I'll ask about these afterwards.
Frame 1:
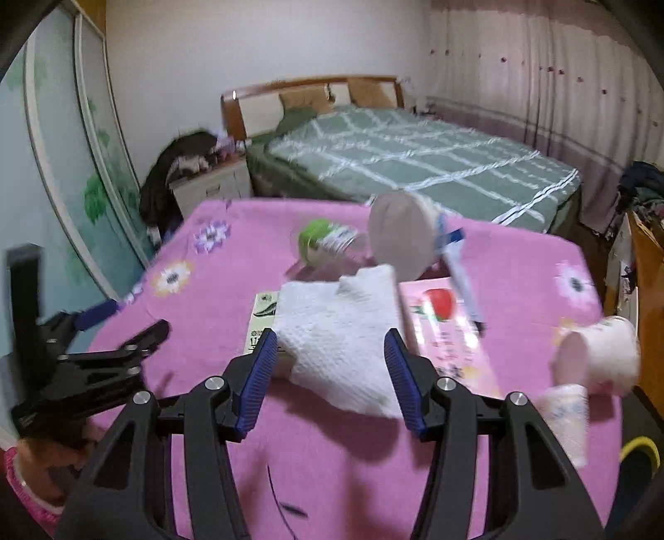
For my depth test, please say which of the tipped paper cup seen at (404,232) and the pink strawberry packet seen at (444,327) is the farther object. tipped paper cup
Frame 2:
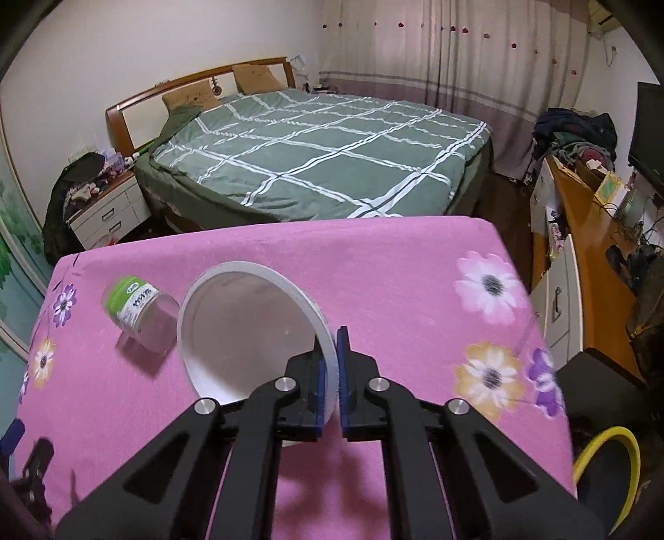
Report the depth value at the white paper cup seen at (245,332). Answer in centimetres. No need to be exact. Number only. 13
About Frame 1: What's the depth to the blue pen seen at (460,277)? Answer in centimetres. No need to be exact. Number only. 22
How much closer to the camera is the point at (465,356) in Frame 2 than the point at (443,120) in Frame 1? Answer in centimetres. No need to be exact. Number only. 238
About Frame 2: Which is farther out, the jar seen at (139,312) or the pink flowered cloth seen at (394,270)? pink flowered cloth
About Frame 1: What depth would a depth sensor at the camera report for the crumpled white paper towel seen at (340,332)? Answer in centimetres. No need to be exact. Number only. 17
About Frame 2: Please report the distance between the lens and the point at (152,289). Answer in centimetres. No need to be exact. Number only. 17
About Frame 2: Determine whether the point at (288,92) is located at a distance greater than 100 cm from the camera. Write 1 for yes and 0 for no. 1
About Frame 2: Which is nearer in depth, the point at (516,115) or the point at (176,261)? point at (176,261)
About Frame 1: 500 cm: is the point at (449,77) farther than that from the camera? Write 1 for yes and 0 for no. 0
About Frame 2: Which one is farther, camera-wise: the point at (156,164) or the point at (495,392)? point at (156,164)
